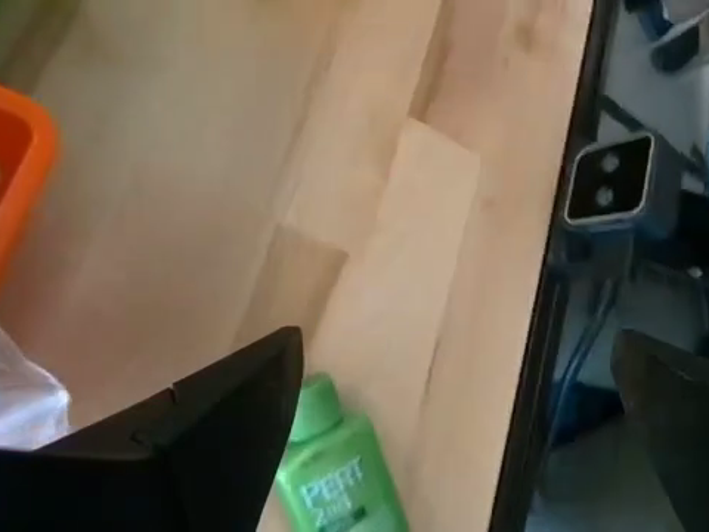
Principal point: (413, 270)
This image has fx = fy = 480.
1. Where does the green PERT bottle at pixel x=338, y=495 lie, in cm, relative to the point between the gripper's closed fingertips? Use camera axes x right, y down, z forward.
-3.6, 5.9, 5.6
